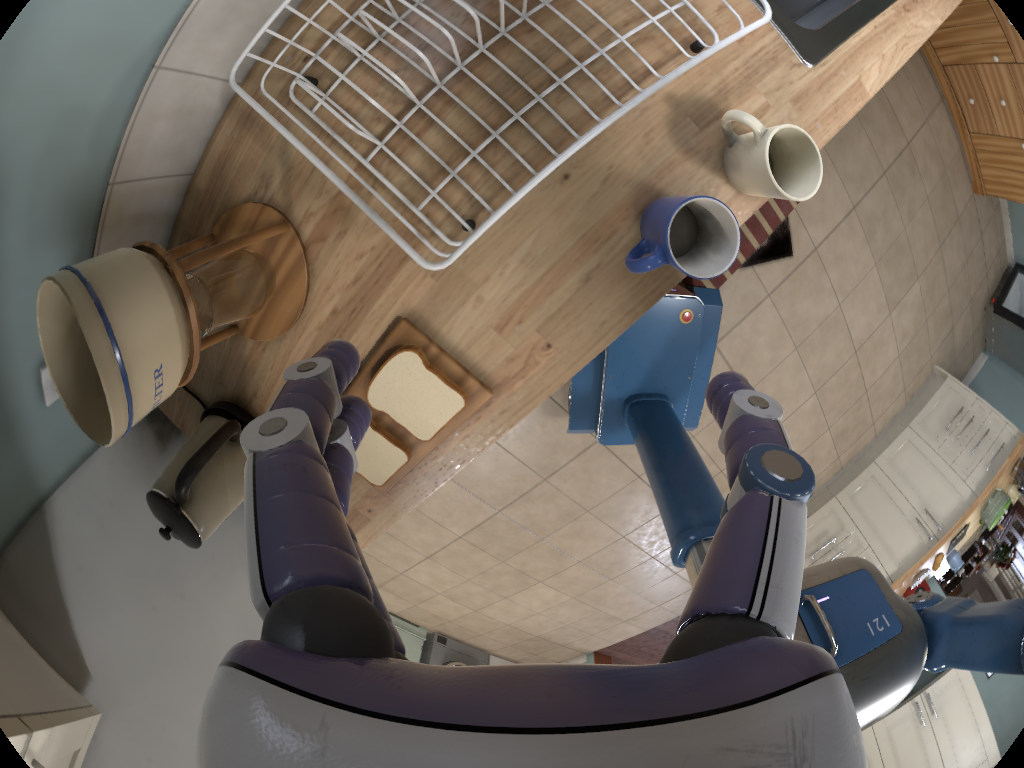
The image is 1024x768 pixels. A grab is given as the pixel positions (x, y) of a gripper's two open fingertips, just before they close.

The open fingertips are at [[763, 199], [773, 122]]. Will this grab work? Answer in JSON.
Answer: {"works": true}

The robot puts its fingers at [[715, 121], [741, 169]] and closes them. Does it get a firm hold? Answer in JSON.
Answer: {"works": false, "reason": "finger_hits_object"}

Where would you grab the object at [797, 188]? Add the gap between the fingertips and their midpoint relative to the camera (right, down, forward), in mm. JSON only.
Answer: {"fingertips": [[763, 199], [771, 121]], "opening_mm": 90, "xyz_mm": [262, -230, 267]}

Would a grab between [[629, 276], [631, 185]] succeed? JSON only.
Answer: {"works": false, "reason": "slips"}

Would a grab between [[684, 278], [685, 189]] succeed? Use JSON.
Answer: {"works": true}

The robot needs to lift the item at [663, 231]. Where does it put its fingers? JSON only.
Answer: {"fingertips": [[677, 277], [680, 188]]}

